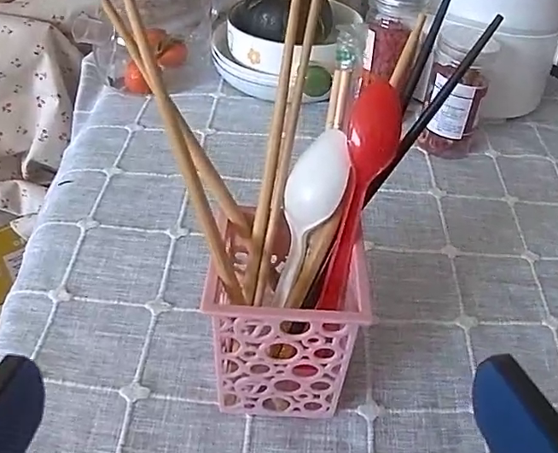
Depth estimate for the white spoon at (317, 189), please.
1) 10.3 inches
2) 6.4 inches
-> 1) 10.3 inches
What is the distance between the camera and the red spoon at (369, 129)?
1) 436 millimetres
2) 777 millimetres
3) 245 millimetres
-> 3) 245 millimetres
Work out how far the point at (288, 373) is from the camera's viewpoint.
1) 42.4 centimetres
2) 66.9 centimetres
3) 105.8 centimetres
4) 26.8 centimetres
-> 4) 26.8 centimetres
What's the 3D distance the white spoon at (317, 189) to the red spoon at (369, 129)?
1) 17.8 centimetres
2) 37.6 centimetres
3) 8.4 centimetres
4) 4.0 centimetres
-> 4) 4.0 centimetres
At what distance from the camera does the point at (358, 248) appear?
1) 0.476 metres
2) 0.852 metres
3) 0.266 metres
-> 3) 0.266 metres
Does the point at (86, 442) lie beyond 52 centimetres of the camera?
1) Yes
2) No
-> 2) No
